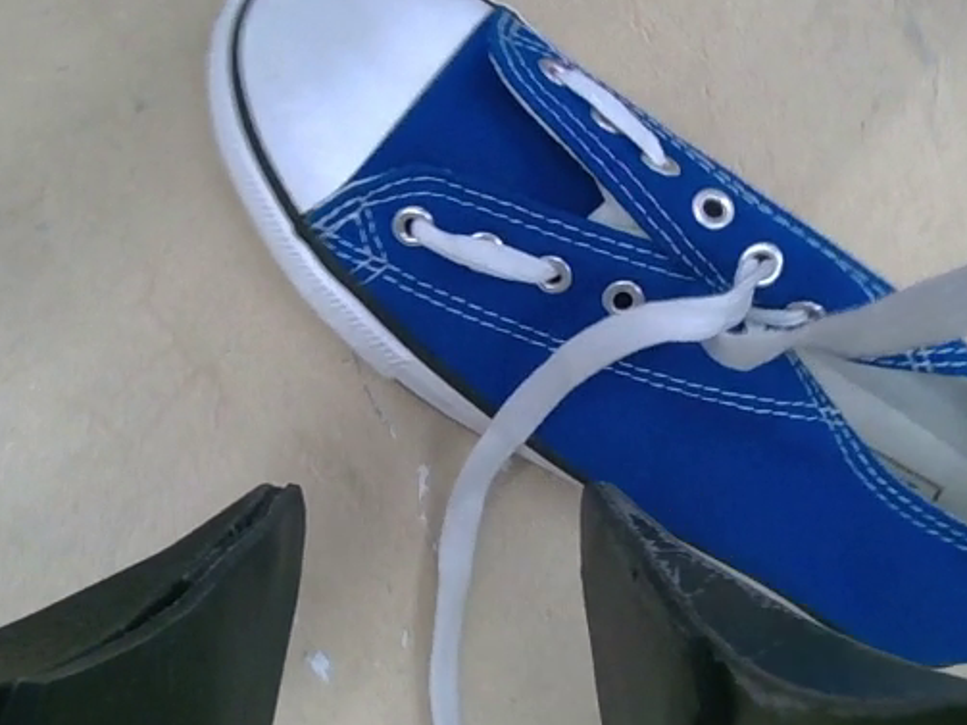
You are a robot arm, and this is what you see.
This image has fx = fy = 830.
Q: lateral offset of the shoe seen at (521, 247) from the end effector's fingertips.

right by 1.7 cm

What's the distance from my viewpoint to the shoe seen at (521, 247)?

19.0 cm

